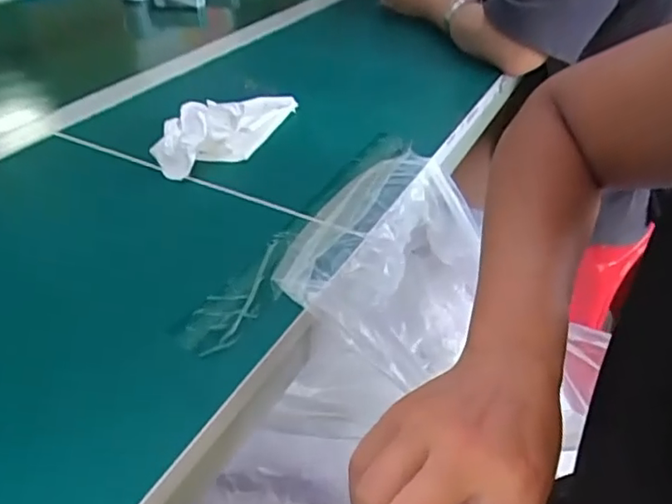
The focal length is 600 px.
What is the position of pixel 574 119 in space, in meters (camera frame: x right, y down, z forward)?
(0.163, -0.091, 0.394)

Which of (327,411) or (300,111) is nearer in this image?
(327,411)

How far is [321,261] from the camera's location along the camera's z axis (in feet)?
1.52

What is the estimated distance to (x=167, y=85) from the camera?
2.461ft

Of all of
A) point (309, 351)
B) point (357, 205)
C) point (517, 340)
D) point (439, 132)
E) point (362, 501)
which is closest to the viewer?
point (362, 501)

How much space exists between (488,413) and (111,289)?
1.215 feet

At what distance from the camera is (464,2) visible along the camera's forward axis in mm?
878

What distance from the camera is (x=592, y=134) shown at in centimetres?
39.6

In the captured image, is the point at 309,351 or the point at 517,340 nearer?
the point at 517,340

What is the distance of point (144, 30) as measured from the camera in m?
1.13

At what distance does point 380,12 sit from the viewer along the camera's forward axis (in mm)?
1006

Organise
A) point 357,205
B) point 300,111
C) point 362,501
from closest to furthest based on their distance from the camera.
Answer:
1. point 362,501
2. point 357,205
3. point 300,111

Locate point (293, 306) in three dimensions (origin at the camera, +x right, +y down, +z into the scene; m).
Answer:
(-0.030, 0.039, 0.433)

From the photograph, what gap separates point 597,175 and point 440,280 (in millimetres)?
549

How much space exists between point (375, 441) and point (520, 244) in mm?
167

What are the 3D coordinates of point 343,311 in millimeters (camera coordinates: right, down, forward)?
(6, 45, 450)

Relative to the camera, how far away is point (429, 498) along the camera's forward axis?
24.2 centimetres

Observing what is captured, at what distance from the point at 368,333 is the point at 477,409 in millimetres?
178

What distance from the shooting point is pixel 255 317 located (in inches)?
16.64

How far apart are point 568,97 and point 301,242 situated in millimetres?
231

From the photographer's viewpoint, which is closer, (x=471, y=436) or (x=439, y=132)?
(x=471, y=436)

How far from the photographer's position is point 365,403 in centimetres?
54.5

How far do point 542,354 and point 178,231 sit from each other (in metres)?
0.34
